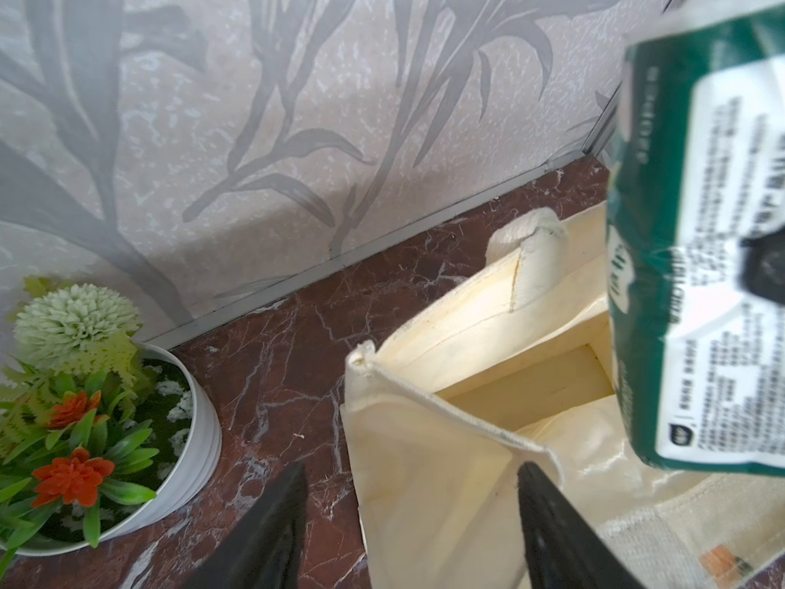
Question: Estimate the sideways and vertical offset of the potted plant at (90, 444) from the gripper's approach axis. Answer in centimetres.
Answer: left by 19.4cm; down by 7.6cm

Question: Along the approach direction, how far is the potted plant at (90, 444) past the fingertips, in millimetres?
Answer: 74mm

